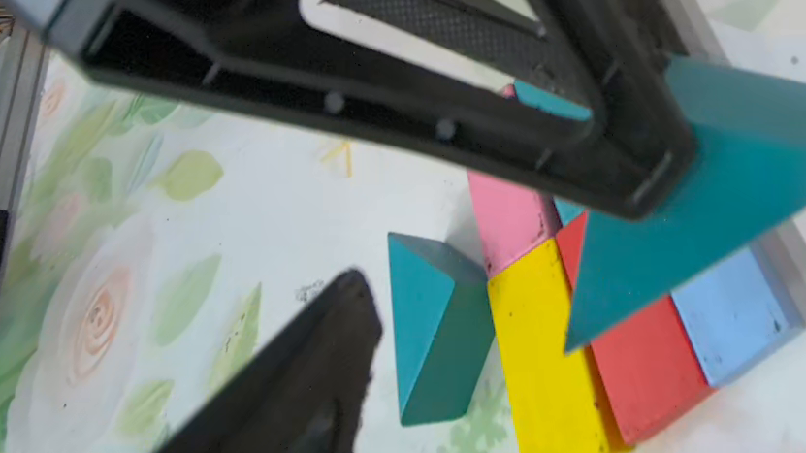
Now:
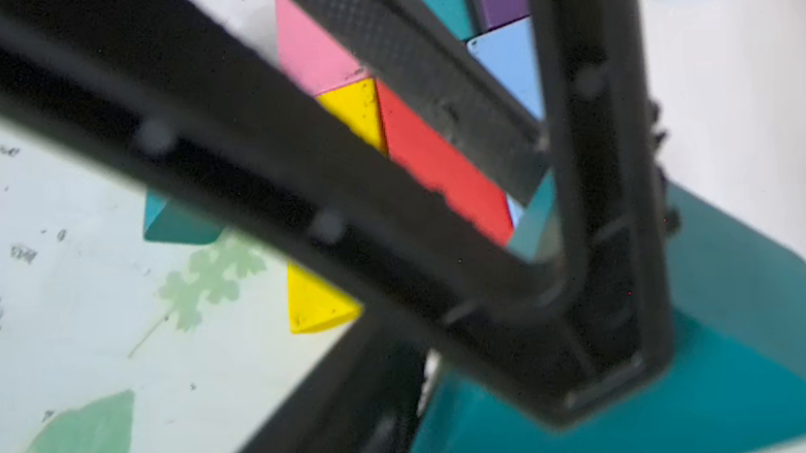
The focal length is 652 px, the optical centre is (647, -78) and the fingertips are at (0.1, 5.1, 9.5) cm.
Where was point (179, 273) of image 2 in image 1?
[445, 447]
